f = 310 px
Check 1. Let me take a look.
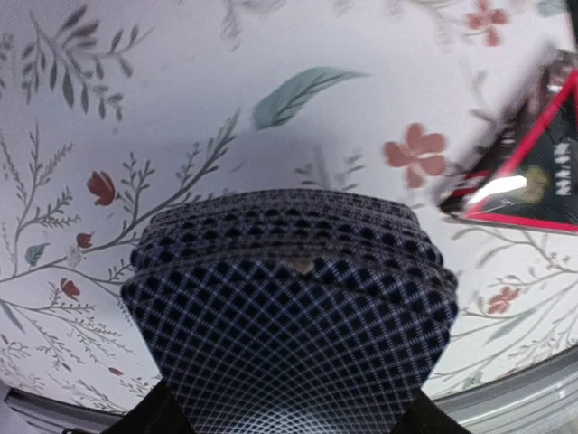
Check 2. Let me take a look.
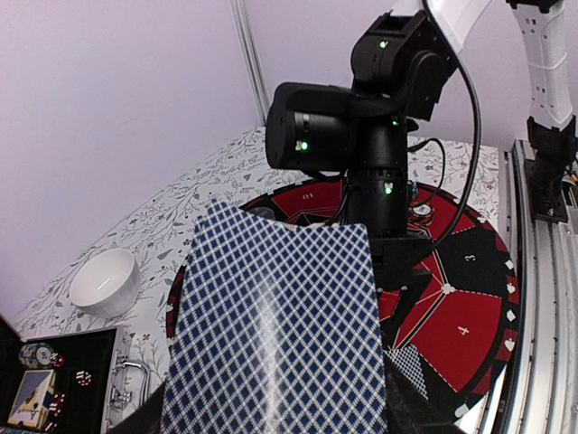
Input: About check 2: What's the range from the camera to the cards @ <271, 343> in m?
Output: approx. 0.077 m
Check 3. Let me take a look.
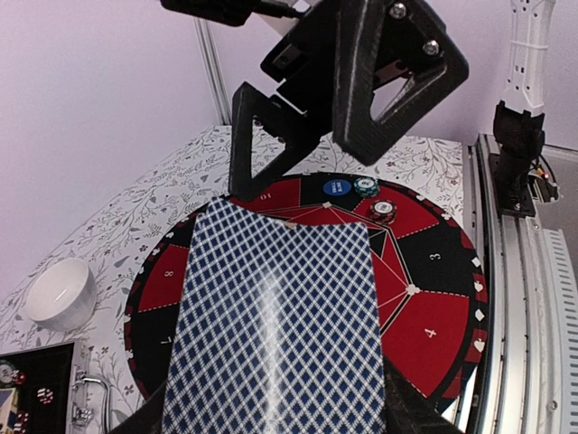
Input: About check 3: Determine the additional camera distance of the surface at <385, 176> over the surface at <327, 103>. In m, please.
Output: approx. 0.340 m
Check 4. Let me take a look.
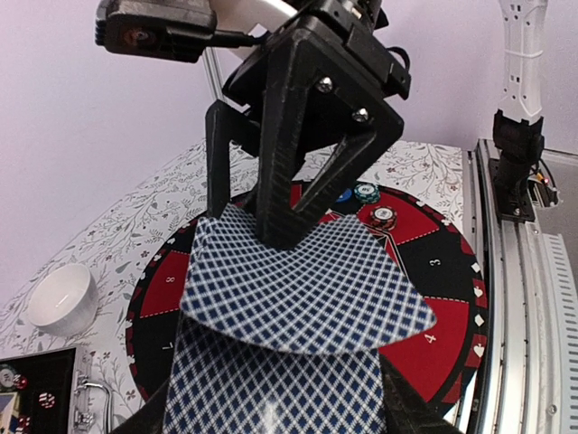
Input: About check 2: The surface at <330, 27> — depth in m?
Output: approx. 0.680 m
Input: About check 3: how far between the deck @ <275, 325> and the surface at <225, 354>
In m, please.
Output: approx. 0.016 m
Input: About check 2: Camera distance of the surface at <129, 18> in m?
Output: approx. 0.528 m
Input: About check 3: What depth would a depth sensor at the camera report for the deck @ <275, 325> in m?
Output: approx. 0.081 m
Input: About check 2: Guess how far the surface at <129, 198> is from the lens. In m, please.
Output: approx. 0.643 m
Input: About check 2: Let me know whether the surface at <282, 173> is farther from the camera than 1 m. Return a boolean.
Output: false
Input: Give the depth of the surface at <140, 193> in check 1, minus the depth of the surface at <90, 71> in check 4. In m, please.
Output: -0.431 m
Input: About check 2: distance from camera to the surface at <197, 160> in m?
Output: approx. 0.793 m
